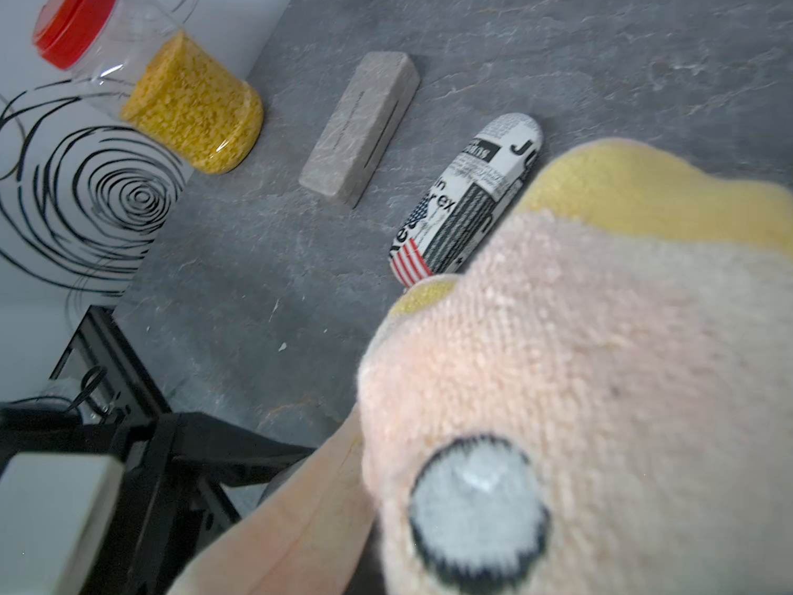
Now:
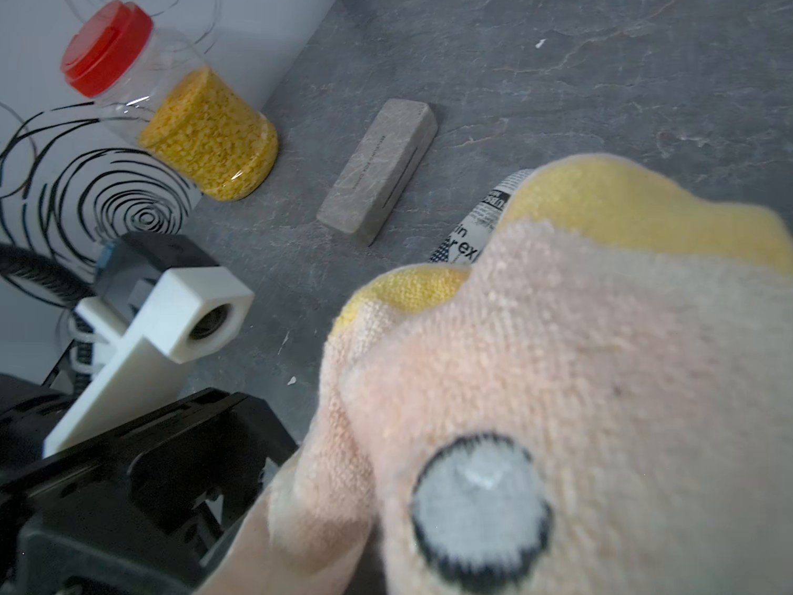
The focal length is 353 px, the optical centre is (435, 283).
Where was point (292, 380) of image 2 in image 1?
[282, 346]
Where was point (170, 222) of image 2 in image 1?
[166, 200]
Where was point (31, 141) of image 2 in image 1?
[18, 122]
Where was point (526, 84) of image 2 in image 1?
[511, 24]
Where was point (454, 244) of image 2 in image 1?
[433, 198]
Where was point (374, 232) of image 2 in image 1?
[357, 193]
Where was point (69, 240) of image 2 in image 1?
[67, 221]
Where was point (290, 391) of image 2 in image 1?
[281, 357]
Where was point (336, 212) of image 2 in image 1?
[317, 175]
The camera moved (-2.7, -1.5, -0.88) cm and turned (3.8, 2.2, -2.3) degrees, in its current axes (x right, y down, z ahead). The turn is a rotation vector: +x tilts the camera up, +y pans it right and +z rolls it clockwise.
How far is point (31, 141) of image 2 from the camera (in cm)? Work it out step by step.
In image 1: (18, 122)
Lens distortion: small, but non-square pixels can throw off triangulation
Estimated depth ≈ 45.8 cm
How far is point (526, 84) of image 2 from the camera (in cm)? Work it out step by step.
In image 1: (511, 24)
Lens distortion: small, but non-square pixels can throw off triangulation
Estimated depth ≈ 38.2 cm
